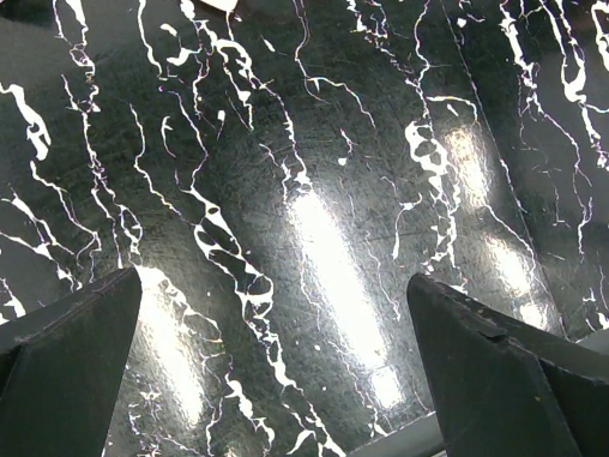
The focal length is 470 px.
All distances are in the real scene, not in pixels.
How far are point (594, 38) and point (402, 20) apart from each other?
0.152m

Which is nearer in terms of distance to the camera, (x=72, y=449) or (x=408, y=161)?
(x=72, y=449)

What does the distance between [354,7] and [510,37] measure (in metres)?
0.120

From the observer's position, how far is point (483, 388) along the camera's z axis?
0.099 m

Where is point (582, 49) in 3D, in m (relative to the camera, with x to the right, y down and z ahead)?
(0.210, -0.136, 0.361)

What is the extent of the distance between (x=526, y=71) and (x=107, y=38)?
303mm

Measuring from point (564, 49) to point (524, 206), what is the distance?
0.123 metres

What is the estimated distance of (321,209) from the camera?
13.07 inches

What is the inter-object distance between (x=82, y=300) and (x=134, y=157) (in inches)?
8.64

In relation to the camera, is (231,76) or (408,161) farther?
(408,161)

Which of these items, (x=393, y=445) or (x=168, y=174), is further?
(x=393, y=445)

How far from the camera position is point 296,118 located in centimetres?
32.8

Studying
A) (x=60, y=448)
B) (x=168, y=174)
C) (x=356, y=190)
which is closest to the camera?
(x=60, y=448)

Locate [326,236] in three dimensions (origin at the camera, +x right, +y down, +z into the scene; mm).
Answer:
(15, 6, 333)

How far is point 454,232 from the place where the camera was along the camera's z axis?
1.142 ft

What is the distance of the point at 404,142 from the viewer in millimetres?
341

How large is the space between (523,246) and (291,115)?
198 millimetres

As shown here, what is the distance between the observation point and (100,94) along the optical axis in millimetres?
306

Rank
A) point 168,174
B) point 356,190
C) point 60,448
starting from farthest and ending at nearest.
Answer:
point 356,190
point 168,174
point 60,448

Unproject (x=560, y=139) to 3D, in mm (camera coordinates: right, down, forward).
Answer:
(193, -67, 360)

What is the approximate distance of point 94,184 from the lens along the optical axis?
0.307m

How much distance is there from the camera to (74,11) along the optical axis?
302mm

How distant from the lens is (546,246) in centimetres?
36.0
